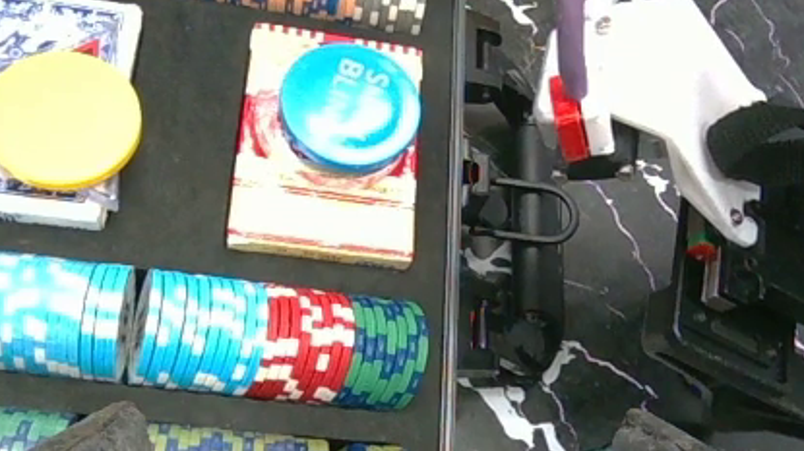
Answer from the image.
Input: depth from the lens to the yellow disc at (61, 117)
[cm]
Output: 27.2
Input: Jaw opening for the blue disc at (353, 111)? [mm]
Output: 48
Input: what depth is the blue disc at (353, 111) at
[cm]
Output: 29.2
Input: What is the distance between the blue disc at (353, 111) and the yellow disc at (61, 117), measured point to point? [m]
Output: 0.097
